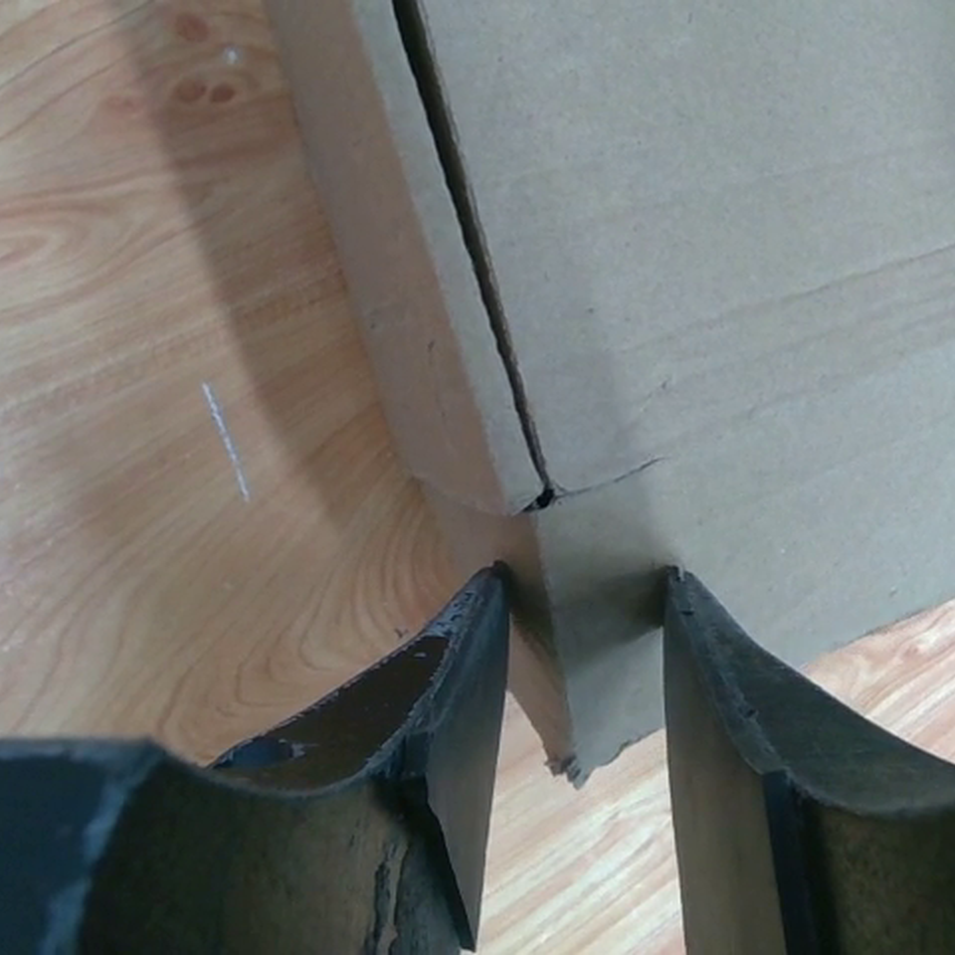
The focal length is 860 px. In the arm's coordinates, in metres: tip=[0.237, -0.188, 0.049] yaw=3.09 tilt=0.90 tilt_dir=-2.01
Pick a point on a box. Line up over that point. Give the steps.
Box: pixel (796, 343)
Where the gripper would land: (584, 586)
Gap right in the image: about 0.030 m
Gap up in the image: about 0.042 m
Image right, in the arm's axes = (cos(yaw), sin(yaw)) = (cos(3.09), sin(3.09)) = (-0.999, 0.052)
Image up, in the arm's axes = (-sin(yaw), cos(yaw)) = (-0.052, -0.999)
Move = gap right * image right + gap up * image up = 0.030 * (-0.999, 0.052) + 0.042 * (-0.052, -0.999) = (-0.032, -0.040) m
New position = tip + move = (0.237, -0.188) + (-0.032, -0.040) = (0.205, -0.228) m
Distance to move = sqrt((-0.032)^2 + (-0.040)^2) = 0.051 m
Lined up before the move (within 0.02 m)? 0.051 >= 0.02, so no
